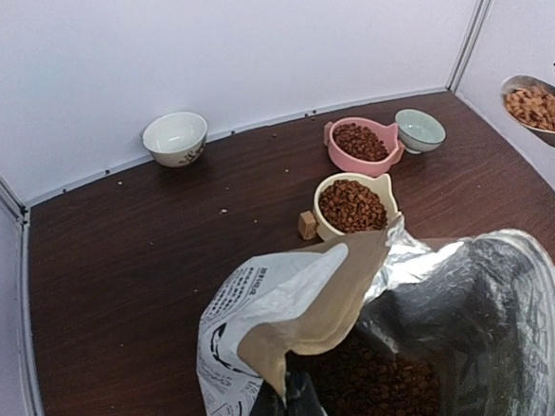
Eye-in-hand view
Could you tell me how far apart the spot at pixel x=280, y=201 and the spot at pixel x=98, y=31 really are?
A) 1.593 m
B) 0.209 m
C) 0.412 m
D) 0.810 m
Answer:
C) 0.412 m
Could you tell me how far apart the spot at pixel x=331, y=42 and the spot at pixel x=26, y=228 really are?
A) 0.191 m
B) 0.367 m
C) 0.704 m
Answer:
C) 0.704 m
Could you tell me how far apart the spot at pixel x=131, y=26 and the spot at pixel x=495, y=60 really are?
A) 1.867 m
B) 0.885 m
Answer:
B) 0.885 m
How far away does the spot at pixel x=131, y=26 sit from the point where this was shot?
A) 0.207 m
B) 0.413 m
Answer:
B) 0.413 m
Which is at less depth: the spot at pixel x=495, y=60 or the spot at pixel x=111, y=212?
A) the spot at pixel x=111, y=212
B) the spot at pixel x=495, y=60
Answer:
A) the spot at pixel x=111, y=212
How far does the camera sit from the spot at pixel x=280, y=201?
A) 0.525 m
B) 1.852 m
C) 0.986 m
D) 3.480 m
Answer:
A) 0.525 m
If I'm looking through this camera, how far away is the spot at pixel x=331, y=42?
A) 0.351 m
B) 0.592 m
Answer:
B) 0.592 m
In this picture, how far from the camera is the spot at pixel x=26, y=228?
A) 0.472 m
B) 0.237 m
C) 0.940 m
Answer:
A) 0.472 m
